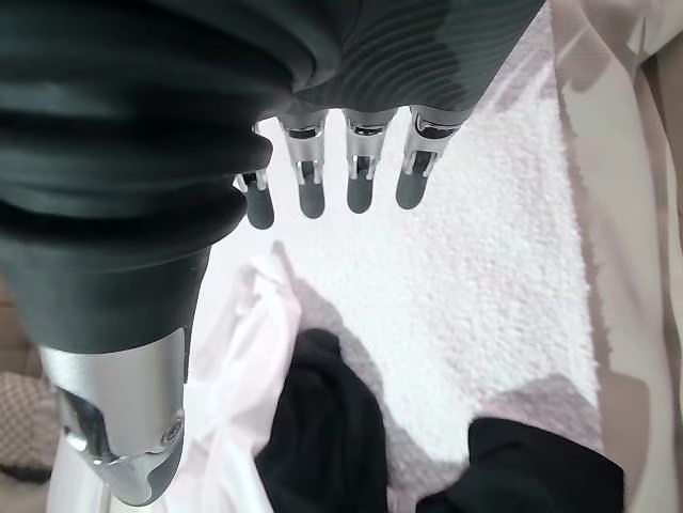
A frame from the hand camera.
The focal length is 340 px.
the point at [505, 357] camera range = 10 in
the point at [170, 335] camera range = 3 in
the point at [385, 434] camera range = 11 in
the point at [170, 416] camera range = 3 in
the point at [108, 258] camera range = 2 in
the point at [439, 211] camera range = 12 in
